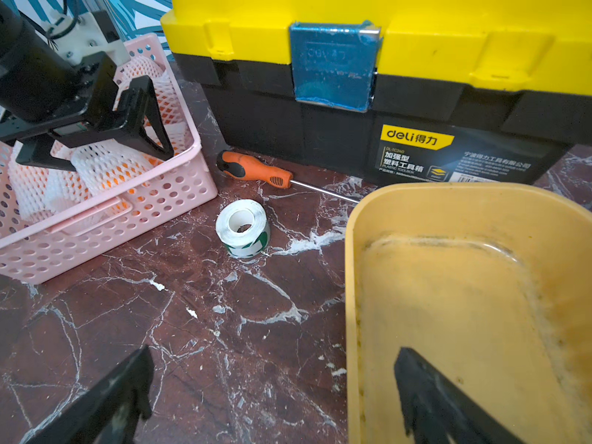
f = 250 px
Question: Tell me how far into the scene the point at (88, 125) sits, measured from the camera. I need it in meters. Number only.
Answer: 0.183

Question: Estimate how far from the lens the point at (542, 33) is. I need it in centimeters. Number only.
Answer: 14.3

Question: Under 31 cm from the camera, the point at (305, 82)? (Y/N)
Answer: Y.

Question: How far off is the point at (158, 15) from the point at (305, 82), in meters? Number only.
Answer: 0.504

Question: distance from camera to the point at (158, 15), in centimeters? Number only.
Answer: 48.9

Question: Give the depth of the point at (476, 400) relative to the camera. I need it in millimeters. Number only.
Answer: 189

